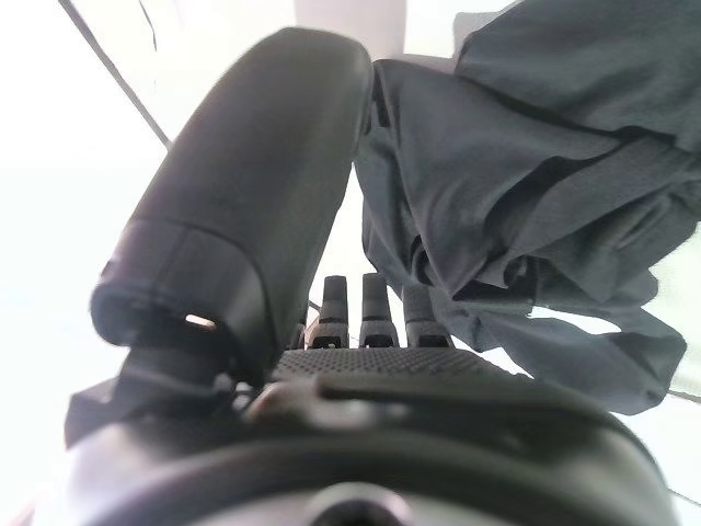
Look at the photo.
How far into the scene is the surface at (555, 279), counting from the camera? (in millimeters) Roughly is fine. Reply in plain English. Maybe 267 mm.
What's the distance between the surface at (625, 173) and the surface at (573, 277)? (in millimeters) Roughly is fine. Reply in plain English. That's roughly 83 mm.
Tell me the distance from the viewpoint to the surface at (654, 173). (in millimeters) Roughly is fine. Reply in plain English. Estimated at 192 mm.
